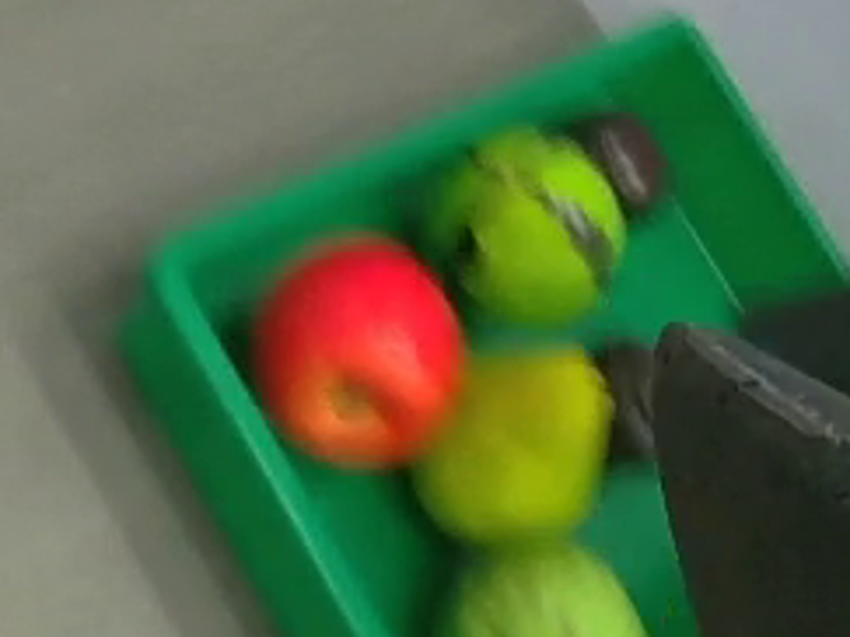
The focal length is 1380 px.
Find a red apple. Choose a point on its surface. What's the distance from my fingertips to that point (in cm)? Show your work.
Where the fingertips would meet: at (248, 344), depth ≈ 14.9 cm
Red apple: at (358, 334), depth ≈ 47.9 cm
Ahead = object depth − fingertip depth = 47.9 − 14.9 = 33.0 cm
Right of the fingertips ≈ 3.1 cm
Down from the fingertips ≈ 3.7 cm
Distance = √(ahead² + right² + down²) = √(33.0² + 3.1² + 3.7²) = 33.4 cm
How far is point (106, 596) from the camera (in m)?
0.462
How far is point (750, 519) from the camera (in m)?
0.121
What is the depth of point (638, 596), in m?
0.587
